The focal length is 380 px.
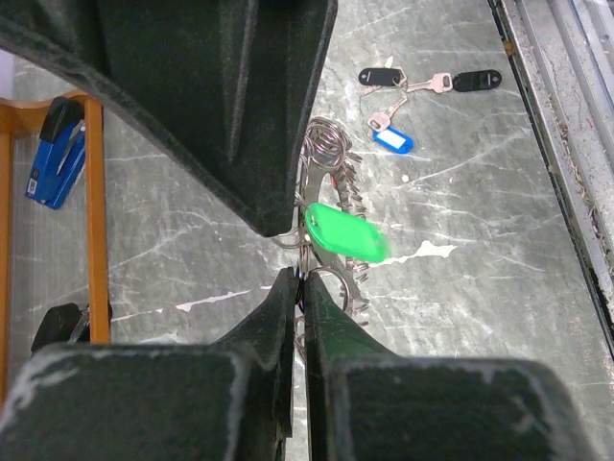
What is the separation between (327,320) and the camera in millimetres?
95

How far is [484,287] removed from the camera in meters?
0.36

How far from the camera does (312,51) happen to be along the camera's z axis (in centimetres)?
10.2

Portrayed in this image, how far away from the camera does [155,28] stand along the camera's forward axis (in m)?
0.09

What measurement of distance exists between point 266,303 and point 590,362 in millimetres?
359

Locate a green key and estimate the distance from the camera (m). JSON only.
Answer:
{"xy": [345, 233], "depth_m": 0.146}

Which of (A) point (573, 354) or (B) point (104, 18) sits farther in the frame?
(A) point (573, 354)

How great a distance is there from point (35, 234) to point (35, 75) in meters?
0.27

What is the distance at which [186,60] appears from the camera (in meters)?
0.09

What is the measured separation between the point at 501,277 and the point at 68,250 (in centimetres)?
54.7

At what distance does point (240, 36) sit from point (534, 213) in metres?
0.37

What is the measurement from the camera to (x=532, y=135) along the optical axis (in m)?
0.38

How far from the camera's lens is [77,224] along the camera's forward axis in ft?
1.73

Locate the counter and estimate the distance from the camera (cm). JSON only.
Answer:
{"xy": [460, 288], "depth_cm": 37.1}

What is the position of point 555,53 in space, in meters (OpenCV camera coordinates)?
(0.259, -0.186, 0.385)

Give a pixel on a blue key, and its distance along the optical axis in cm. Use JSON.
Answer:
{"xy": [393, 141], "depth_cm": 41.1}

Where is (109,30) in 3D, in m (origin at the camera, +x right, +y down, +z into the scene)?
(-0.042, -0.043, 0.079)

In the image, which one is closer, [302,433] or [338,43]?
[302,433]

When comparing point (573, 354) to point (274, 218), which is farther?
point (573, 354)

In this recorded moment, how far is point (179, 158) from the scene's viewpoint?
0.10m
